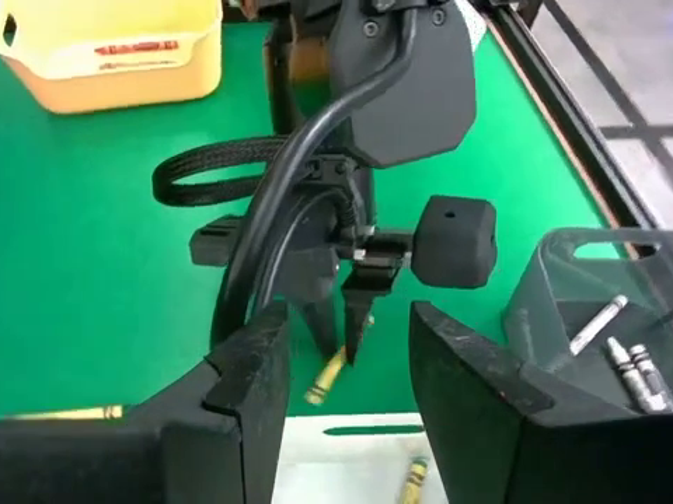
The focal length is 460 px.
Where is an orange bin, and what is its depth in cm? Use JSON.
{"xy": [101, 55], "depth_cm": 49.3}
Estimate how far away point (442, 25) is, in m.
0.17
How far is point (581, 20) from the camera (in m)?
2.11
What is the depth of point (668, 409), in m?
0.29
